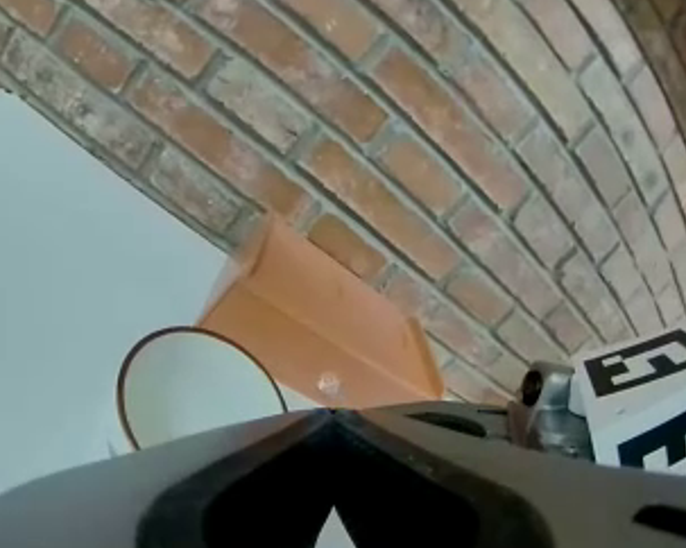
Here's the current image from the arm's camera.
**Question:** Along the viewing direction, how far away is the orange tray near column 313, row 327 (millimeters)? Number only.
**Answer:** 272

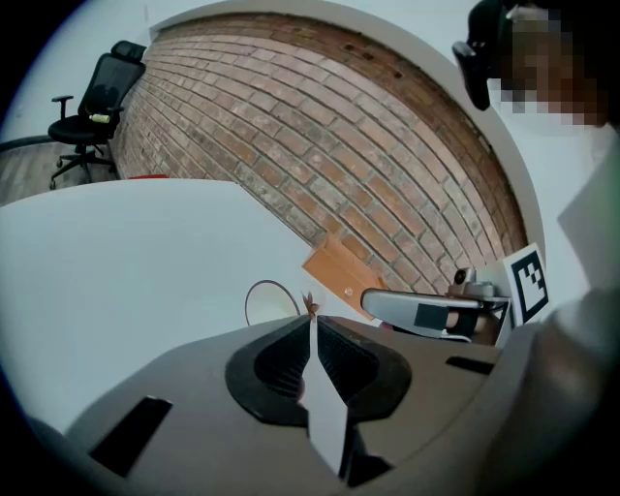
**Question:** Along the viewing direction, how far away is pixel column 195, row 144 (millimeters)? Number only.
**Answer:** 416

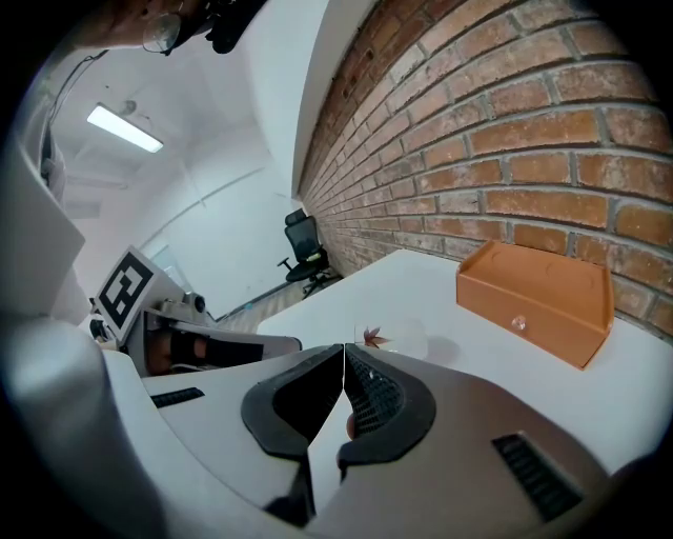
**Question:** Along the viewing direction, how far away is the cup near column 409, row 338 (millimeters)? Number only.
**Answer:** 181

